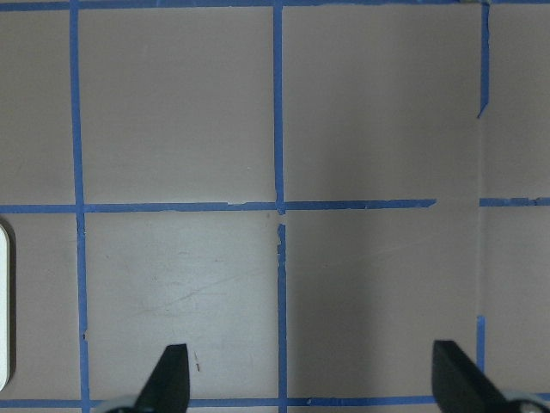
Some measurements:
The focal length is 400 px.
Can you tell how far pixel 271,171 is from the camera? Round it. Tell me briefly. -> The distance from the camera to pixel 271,171 is 47 cm.
i need the depth for pixel 44,284
Round it. Tell me briefly. -> The range from the camera to pixel 44,284 is 48 cm.
Find out if pixel 69,111 is farther than 96 cm from the camera
Yes or no? -> no
Where along the depth axis is pixel 298,233, counting from the camera? Round it. Tell me briefly. -> The distance between the lens and pixel 298,233 is 48 cm.
Estimate the real-world distance between pixel 271,171 and pixel 57,72. Round it. Tell me briefly. -> Measured in 3D, the distance from pixel 271,171 to pixel 57,72 is 28 cm.
I want to know how far pixel 92,62 is from the camera. Round it. Tell me briefly. -> Measured from the camera, pixel 92,62 is 47 cm away.
How far is pixel 57,72 from where the picture was taken? Round it. Tell me briefly. -> The distance from the camera to pixel 57,72 is 47 cm.
dist pixel 92,62 to pixel 44,284? Round it. Tell me briefly. -> Going straight from pixel 92,62 to pixel 44,284 covers 27 cm.
